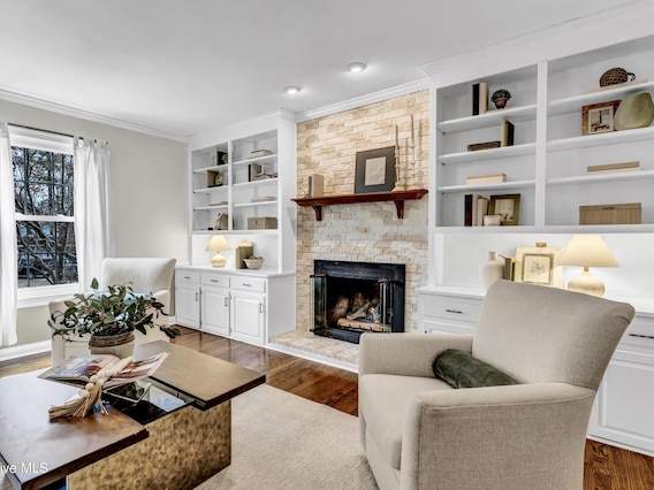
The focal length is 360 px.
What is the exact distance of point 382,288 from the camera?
3512 mm

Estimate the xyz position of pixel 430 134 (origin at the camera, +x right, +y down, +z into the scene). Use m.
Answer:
(0.85, -0.92, 3.03)

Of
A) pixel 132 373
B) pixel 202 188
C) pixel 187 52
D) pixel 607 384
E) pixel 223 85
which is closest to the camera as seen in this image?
pixel 132 373

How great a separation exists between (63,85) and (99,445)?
10.9 ft

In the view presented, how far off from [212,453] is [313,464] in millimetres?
524

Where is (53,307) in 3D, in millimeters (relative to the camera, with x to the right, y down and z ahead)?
(-2046, 469, 2637)

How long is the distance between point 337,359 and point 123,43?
302 centimetres

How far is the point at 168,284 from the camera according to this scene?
133 inches

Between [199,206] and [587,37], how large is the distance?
14.6 ft

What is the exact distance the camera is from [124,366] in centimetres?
161

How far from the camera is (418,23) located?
234 centimetres

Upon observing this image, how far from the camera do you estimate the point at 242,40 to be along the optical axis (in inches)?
98.6

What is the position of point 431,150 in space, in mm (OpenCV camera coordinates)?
(852, -779, 3012)

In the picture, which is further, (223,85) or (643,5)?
(223,85)

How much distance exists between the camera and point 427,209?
10.8ft

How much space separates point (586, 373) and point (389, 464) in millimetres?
762

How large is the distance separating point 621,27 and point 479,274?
1.81m

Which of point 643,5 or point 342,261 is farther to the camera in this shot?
point 342,261

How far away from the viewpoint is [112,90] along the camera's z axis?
3.31 metres

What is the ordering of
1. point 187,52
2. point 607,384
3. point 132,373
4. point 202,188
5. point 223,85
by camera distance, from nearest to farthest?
point 132,373 < point 607,384 < point 187,52 < point 223,85 < point 202,188

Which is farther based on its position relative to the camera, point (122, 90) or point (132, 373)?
point (122, 90)

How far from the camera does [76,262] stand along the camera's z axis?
388cm

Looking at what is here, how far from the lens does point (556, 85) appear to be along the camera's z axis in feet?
8.82
